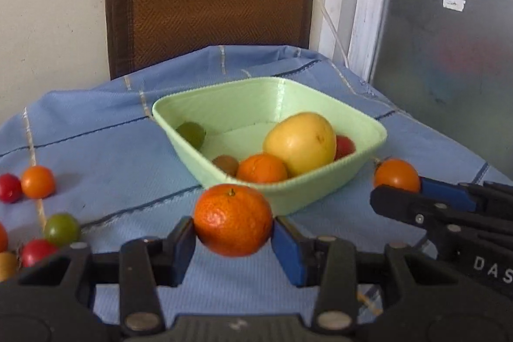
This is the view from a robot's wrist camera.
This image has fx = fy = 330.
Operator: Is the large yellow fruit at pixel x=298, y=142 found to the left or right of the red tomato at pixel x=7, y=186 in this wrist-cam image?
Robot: right
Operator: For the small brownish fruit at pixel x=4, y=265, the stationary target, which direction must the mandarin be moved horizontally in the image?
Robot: left
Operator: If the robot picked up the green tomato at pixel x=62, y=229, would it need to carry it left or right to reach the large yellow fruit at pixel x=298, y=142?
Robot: right
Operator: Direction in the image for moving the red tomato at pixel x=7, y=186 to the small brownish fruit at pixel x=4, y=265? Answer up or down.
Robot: down
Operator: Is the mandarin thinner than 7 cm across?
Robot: Yes
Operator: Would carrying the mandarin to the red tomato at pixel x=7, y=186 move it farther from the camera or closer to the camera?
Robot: farther
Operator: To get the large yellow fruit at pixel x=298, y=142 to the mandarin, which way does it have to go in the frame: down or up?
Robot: down
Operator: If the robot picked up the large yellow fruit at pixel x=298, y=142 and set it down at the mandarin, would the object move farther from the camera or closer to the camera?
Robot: closer
